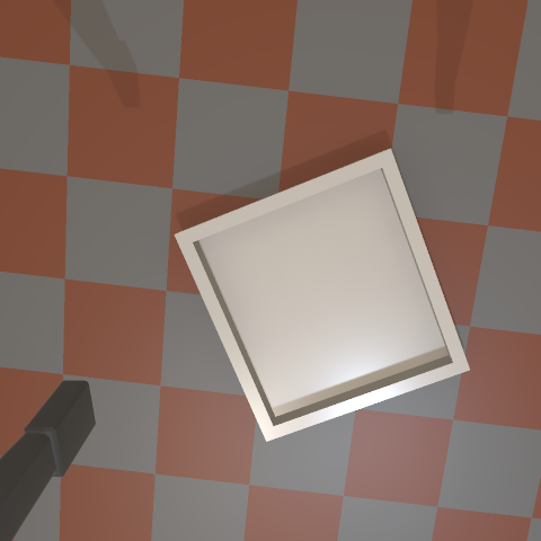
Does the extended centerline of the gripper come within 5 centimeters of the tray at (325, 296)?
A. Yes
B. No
A
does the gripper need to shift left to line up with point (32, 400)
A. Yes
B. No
A
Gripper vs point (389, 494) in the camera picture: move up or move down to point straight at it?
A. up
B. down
B
